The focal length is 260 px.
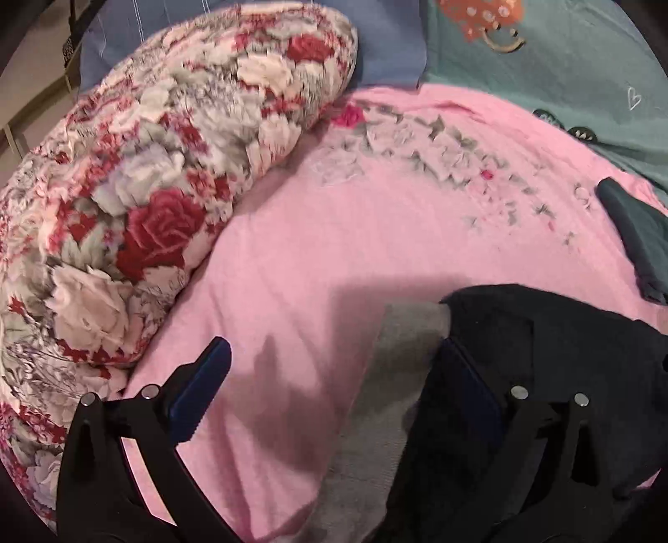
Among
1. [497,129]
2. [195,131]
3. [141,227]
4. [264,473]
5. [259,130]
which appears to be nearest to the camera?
[264,473]

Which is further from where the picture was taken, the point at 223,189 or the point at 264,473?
the point at 223,189

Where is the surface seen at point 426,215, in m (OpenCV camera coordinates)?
(0.077, -0.041, 0.201)

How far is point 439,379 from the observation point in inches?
4.05

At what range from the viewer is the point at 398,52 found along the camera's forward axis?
11.68 inches

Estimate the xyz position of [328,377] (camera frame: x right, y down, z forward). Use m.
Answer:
(-0.003, 0.063, 0.136)

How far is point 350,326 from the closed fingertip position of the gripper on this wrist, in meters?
0.03

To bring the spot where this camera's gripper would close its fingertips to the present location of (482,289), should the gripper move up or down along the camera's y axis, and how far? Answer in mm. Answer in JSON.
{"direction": "up", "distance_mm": 21}

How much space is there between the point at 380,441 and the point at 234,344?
0.10 metres

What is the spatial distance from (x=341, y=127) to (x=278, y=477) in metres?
0.35

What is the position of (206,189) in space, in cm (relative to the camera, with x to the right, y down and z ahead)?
(-9.4, -5.6, 16.9)

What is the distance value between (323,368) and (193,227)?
13.3cm

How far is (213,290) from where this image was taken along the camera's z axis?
0.557 feet

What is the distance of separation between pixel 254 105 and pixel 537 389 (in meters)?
0.29

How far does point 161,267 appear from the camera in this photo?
14.9 cm

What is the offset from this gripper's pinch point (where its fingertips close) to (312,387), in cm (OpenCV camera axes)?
(-1.2, 3.4, 0.2)

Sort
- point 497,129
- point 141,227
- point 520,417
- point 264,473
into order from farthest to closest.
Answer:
1. point 497,129
2. point 141,227
3. point 264,473
4. point 520,417

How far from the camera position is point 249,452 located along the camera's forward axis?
110mm

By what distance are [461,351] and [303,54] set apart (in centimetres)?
32.0

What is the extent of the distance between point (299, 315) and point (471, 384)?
111mm

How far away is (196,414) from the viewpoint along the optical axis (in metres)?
0.07

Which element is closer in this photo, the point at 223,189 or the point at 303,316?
the point at 303,316

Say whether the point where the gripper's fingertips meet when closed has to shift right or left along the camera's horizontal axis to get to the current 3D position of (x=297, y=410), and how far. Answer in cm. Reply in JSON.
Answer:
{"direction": "left", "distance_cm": 2.0}

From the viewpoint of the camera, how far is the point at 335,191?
22.7cm

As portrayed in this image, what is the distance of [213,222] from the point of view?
0.611ft

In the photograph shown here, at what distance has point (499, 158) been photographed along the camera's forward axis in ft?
0.80

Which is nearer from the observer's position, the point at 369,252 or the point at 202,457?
the point at 202,457
